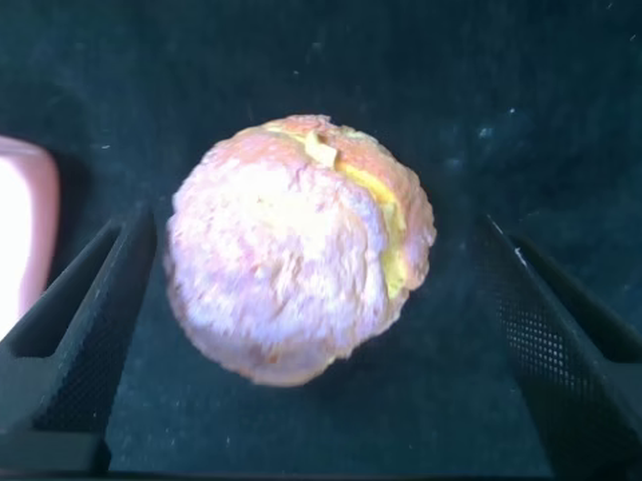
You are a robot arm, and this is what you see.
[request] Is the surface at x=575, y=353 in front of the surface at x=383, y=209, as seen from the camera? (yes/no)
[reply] yes
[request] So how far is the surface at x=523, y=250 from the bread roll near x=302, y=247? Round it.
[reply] 6 centimetres
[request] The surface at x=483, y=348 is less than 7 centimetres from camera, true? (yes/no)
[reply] no
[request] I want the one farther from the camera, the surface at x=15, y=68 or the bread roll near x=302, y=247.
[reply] the surface at x=15, y=68
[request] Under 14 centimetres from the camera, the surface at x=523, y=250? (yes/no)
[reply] yes
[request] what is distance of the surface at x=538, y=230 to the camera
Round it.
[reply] 16 centimetres
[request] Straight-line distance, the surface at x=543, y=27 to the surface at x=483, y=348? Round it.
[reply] 11 centimetres
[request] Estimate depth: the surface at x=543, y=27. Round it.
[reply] 13 centimetres
